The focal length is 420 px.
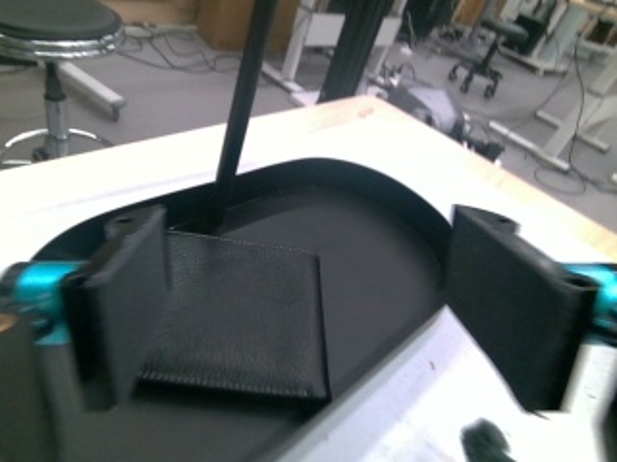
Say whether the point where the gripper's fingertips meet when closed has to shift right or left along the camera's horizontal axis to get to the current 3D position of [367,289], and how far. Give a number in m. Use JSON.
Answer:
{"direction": "right", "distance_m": 0.040}

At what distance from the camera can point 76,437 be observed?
0.165m

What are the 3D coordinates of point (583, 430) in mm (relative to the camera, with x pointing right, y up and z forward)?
(157, -115, 255)

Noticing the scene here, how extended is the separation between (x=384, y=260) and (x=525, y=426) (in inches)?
5.19

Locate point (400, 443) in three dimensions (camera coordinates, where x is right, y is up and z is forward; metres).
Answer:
(0.045, -0.106, 0.213)

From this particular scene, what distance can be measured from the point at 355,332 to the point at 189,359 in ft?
0.345

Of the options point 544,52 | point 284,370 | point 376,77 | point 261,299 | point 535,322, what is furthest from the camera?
point 544,52

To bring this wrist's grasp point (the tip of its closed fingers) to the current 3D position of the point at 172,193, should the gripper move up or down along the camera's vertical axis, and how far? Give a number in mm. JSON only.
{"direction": "up", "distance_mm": 31}

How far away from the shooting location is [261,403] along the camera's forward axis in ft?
0.656

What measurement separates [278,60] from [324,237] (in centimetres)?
236.9

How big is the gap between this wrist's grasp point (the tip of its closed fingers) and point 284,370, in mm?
112

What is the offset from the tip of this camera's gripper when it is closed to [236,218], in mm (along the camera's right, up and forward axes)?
(-52, 17, 186)

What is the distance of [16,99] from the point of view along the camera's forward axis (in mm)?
1421

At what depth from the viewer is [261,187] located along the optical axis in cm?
31.7

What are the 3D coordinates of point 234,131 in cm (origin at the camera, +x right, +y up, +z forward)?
(-4.4, 5.8, 24.1)

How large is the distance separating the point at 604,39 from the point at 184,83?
455.0 centimetres

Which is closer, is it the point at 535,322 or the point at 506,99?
the point at 535,322

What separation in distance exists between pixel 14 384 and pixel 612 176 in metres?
3.083

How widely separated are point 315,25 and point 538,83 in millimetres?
2666

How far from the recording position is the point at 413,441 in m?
0.216

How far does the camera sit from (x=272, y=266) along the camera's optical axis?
0.830 ft

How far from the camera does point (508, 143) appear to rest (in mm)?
2542

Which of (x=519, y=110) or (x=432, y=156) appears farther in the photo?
(x=519, y=110)

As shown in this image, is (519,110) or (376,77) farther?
(519,110)

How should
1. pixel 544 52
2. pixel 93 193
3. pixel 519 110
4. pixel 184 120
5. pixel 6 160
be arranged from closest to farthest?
pixel 93 193 → pixel 6 160 → pixel 184 120 → pixel 519 110 → pixel 544 52

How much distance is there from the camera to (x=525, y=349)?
0.266ft

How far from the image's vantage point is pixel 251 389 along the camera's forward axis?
0.639ft
